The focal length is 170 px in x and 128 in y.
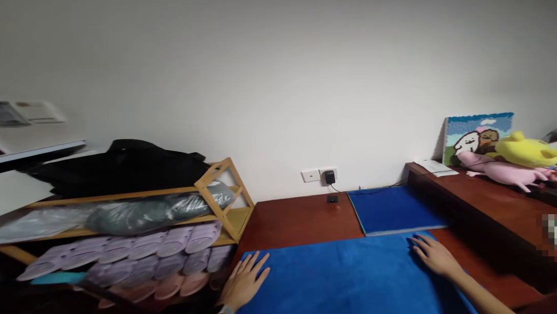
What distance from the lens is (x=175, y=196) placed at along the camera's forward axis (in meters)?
0.711

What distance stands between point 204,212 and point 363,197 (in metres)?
0.657

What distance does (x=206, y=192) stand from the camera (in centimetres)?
60.2

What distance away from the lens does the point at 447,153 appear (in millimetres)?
593

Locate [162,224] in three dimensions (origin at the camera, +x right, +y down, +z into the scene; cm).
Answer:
(-37.0, 30.4, 71.7)

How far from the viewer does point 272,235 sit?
0.703 meters

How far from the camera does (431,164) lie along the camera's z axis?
2.087 ft

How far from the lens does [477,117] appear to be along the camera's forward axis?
50.5cm

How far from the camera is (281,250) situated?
62.3 centimetres

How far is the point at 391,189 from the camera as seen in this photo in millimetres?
738

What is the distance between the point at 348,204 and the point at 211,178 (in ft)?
1.912

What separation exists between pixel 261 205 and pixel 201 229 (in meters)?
0.255

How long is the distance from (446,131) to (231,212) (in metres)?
1.147

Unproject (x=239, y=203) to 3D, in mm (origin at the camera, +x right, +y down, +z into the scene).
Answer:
(-177, 312, 947)

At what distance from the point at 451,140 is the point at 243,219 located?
108.4 cm

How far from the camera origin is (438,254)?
14.84 inches

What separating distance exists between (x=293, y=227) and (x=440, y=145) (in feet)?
2.789

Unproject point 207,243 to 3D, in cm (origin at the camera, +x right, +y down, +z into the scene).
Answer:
(-25.2, 43.9, 76.0)
